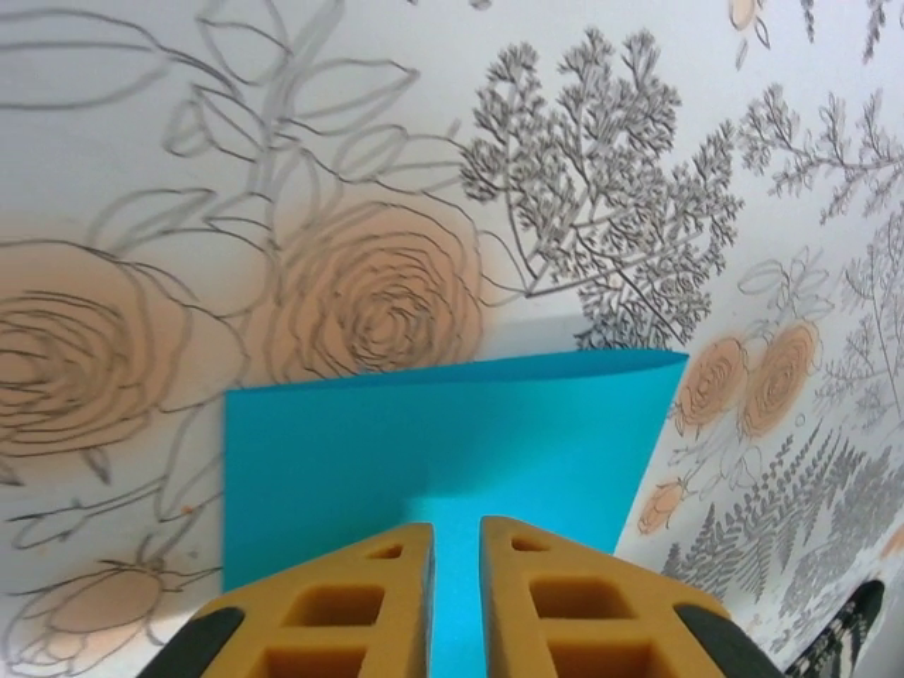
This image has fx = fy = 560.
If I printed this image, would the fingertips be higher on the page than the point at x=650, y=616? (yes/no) Yes
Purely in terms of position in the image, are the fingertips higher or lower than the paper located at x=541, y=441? Lower
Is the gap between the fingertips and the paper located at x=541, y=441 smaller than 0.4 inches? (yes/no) No
